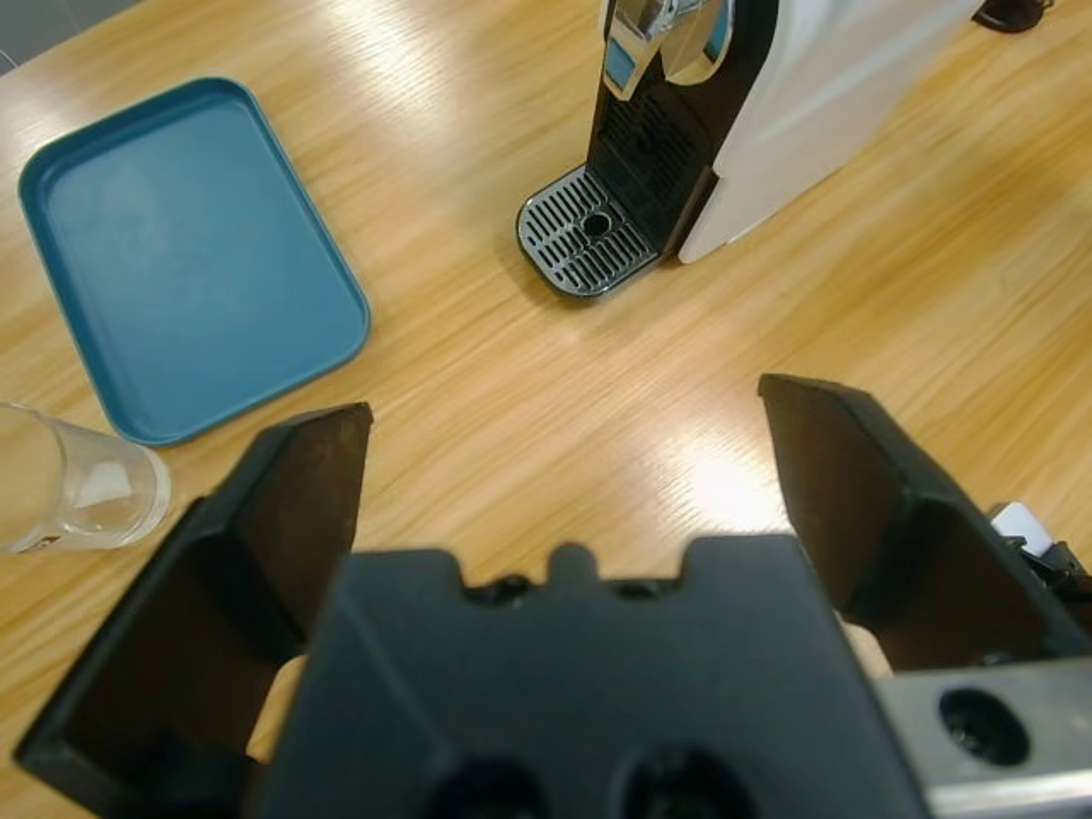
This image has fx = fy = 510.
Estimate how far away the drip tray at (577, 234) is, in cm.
35.4
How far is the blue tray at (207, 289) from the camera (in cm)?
32.4
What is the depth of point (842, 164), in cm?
38.4
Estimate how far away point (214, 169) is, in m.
0.349
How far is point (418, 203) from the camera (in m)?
0.360
